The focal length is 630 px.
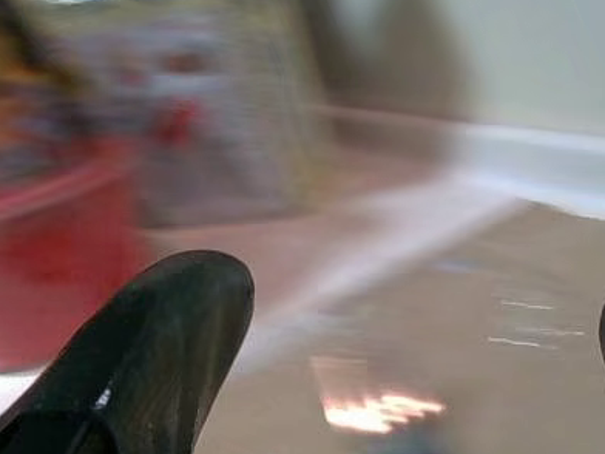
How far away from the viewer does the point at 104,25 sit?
0.40 metres

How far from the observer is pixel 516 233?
1.120 feet

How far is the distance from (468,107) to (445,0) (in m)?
0.07

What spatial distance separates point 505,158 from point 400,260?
11.5 centimetres

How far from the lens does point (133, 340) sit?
7.3 cm

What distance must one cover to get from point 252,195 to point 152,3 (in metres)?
0.14

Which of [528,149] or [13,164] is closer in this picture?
[13,164]

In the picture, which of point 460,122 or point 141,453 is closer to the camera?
point 141,453

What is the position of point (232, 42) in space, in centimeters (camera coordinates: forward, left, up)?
(39.0, 4.1, 11.1)

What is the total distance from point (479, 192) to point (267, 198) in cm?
14.4

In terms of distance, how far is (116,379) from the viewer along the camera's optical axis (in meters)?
0.07

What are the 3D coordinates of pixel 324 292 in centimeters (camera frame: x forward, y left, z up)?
(33.7, -1.2, -3.5)

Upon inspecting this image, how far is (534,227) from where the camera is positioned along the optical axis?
341 mm

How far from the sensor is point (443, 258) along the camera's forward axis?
1.106 feet

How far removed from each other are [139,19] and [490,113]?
0.748 ft

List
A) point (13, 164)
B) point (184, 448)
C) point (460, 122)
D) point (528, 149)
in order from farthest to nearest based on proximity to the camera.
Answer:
point (460, 122) > point (528, 149) > point (13, 164) > point (184, 448)

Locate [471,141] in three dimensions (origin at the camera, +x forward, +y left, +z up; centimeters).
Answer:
(42.7, -11.6, 5.9)

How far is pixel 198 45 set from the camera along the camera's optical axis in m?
0.39

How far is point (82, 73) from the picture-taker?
0.42 metres

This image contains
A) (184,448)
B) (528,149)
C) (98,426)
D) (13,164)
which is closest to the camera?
(98,426)

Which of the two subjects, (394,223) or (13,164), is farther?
(394,223)

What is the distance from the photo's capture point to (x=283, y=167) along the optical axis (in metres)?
0.43
